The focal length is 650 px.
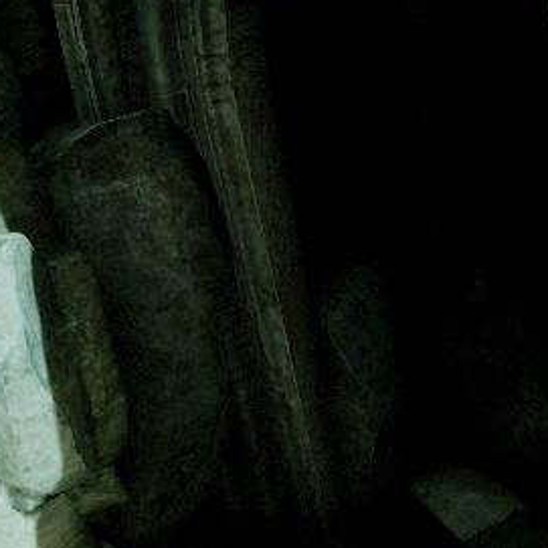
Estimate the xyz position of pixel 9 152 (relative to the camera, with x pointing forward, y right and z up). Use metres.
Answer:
(4.32, -1.82, 0.82)

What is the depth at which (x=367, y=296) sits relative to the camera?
552 centimetres

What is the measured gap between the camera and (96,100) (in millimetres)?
4797

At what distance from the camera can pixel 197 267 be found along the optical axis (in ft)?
16.2

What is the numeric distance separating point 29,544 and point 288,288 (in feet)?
9.34

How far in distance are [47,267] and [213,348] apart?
1602 millimetres

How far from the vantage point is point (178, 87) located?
4696 millimetres

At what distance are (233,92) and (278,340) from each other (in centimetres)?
188

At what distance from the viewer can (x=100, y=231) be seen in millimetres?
4591

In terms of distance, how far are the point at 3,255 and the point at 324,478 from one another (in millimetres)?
3333

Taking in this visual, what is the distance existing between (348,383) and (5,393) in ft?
9.03

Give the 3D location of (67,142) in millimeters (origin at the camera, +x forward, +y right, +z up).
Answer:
(4539, -1473, 907)

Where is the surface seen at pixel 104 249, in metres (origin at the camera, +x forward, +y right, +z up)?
(4.63, -1.26, 0.17)

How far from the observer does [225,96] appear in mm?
4660

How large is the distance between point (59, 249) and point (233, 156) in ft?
4.61

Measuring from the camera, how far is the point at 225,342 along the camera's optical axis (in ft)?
17.2

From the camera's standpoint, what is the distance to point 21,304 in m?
3.78

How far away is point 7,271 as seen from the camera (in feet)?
12.3
